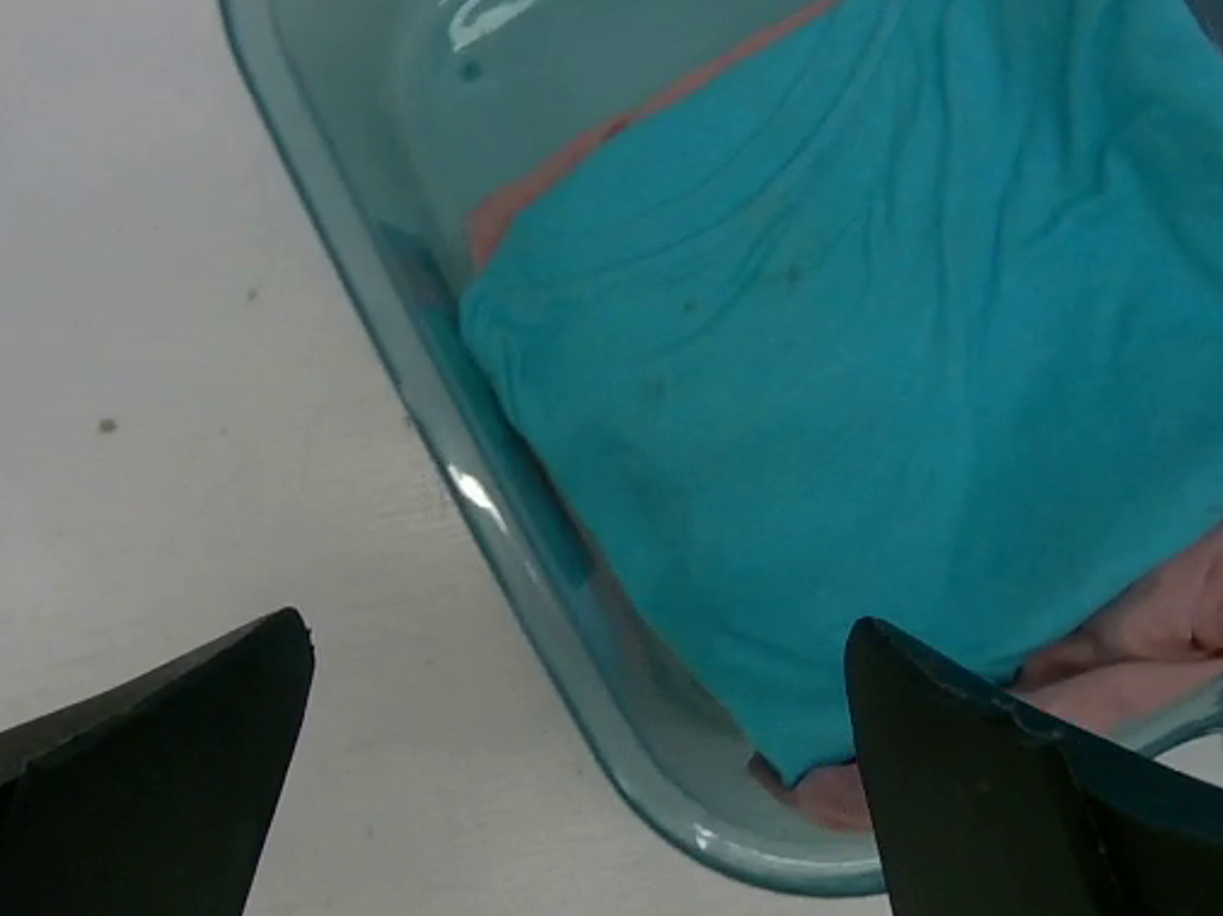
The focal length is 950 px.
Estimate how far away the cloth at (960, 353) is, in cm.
30.1
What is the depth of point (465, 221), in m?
0.338
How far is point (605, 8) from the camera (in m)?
0.338
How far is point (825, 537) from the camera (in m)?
0.307
